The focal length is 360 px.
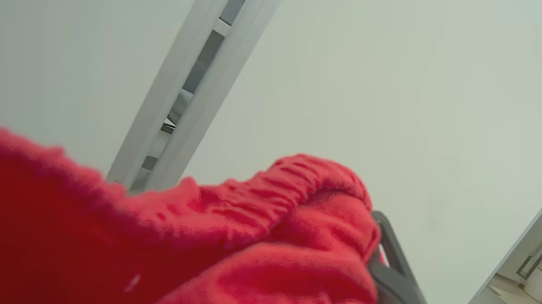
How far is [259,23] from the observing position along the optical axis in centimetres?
52.7

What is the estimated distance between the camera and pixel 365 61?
1.956 ft

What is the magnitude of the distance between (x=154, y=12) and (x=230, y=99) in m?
0.14

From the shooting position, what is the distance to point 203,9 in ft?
1.65

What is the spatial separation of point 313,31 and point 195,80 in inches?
7.26

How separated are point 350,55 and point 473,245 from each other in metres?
0.68

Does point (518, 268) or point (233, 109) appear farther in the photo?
point (518, 268)

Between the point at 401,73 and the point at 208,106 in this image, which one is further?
the point at 401,73

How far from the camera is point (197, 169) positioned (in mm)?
570

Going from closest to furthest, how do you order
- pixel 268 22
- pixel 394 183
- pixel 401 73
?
pixel 268 22
pixel 401 73
pixel 394 183

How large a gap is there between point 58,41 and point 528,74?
832 mm

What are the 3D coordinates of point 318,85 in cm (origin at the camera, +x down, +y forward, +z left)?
(-10.6, 58.4, -7.6)

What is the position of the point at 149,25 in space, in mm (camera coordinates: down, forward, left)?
(-153, 492, 144)

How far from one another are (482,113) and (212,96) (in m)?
0.58

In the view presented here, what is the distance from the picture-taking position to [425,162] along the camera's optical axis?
0.73 m

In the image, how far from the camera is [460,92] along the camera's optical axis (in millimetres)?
696

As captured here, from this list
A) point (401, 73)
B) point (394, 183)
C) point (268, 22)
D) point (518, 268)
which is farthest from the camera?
point (518, 268)

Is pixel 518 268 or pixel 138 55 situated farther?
pixel 518 268

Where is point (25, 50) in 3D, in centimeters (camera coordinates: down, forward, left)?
(-11.1, 46.3, 26.8)

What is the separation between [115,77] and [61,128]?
0.301ft

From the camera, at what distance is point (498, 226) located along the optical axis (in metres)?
0.89

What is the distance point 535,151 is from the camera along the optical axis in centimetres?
80.5

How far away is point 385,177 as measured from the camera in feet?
2.28
